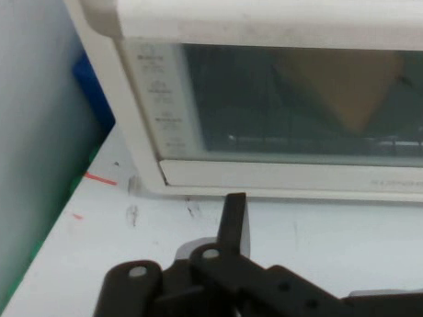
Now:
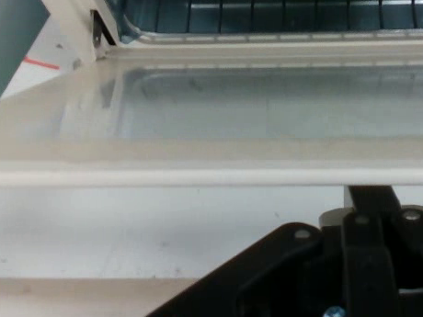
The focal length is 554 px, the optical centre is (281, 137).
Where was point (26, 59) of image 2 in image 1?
[87, 174]
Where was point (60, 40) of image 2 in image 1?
[117, 159]
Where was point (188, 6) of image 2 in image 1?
[236, 143]
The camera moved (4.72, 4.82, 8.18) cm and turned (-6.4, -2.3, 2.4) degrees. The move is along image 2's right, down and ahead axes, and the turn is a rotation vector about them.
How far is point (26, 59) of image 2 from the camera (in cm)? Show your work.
Match in image 1: (87, 174)
Lens distortion: small
With the camera's turn undone = (87, 174) rotated by (6.4, 2.3, -2.4) degrees = (112, 119)
Disparity in x = 112 - 26 = 86 px
Pixels from centre = 112 - 281 = -169 px
Depth = (focal length * move right - pixels from centre * move ahead) / disparity = (554 * 4.72 - (-169) * 8.18) / 86 = (2614.88 - (-1382.42)) / 86 = 3997.3 / 86 = 46.5 cm
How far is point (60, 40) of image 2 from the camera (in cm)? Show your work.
Match in image 1: (117, 159)
Lens distortion: small
With the camera's turn undone = (117, 159) rotated by (6.4, 2.3, -2.4) degrees = (141, 103)
Disparity in x = 141 - 60 = 81 px
Pixels from centre = 141 - 281 = -140 px
Depth = (focal length * move right - pixels from centre * move ahead) / disparity = (554 * 4.72 - (-140) * 8.18) / 81 = (2614.88 - (-1145.2)) / 81 = 3760.08 / 81 = 46.4 cm
